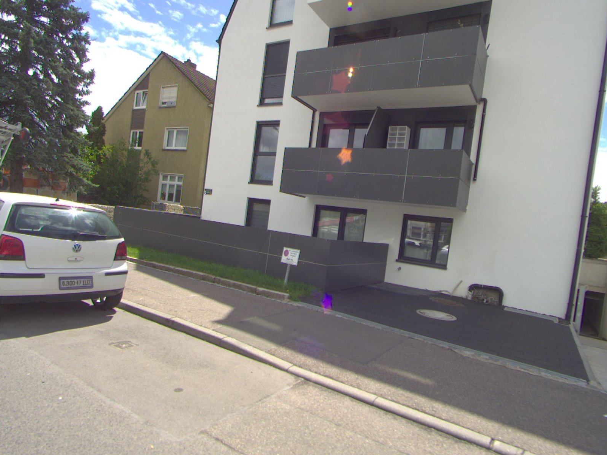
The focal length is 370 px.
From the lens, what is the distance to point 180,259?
990 centimetres

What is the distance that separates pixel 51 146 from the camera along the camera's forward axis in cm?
1694

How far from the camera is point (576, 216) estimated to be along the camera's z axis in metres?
8.62

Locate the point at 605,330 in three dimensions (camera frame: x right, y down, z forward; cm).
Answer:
(1789, 584, 2122)

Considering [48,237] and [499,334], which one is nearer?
[48,237]

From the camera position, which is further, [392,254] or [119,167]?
[119,167]

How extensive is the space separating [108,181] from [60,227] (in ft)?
59.1

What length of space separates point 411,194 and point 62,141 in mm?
15233

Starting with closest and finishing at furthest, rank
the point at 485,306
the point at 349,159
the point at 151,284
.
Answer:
the point at 151,284 < the point at 485,306 < the point at 349,159

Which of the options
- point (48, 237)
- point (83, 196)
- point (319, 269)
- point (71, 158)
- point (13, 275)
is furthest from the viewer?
point (83, 196)

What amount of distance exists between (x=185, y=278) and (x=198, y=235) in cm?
233

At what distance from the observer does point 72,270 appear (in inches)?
185

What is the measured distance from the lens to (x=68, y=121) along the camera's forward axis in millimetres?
17110

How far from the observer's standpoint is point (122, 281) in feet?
17.2

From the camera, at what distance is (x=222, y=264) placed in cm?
966

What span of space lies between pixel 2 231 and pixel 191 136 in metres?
19.9

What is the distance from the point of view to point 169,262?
30.4 feet

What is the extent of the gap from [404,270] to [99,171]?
1775cm

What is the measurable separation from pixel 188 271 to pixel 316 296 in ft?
9.79

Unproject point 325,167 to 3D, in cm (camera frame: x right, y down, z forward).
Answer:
(63, -165, 1068)

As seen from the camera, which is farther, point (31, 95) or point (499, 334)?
point (31, 95)

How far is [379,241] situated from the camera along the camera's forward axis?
11.3m

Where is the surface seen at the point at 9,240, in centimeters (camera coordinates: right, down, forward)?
(-318, 14, 421)
